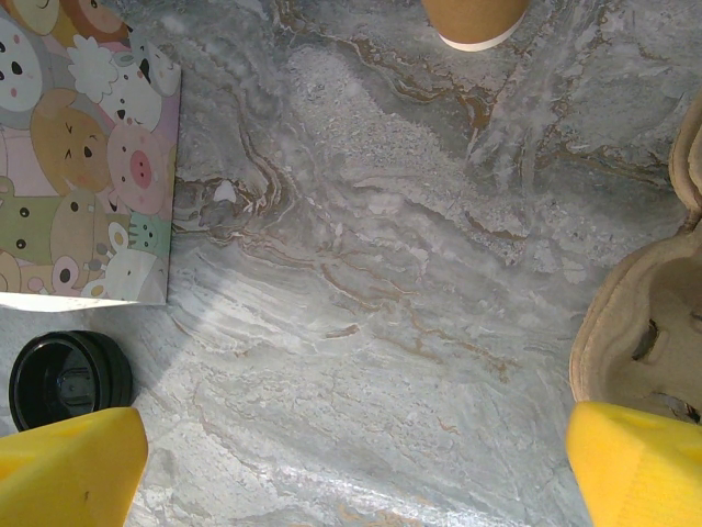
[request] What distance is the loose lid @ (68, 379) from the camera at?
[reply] About 34.0 centimeters from the camera.
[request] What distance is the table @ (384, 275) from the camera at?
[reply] About 28.8 centimeters from the camera.
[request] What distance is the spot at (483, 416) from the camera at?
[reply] About 25.5 centimeters from the camera.
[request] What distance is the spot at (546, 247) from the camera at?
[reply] About 25.6 centimeters from the camera.
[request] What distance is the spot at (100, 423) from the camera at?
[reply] About 8.1 centimeters from the camera.
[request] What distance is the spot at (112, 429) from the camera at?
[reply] About 8.2 centimeters from the camera.
